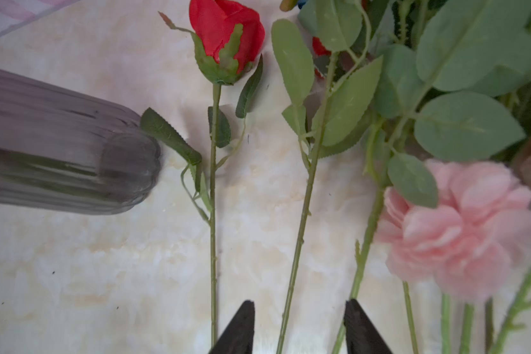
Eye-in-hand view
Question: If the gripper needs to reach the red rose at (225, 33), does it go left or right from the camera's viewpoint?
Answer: Left

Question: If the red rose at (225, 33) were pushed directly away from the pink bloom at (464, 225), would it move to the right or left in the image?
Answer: Left

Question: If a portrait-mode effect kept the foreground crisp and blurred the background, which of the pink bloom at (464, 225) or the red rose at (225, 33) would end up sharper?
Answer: The pink bloom

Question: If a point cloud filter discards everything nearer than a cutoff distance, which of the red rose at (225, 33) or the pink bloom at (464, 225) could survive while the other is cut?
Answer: The red rose

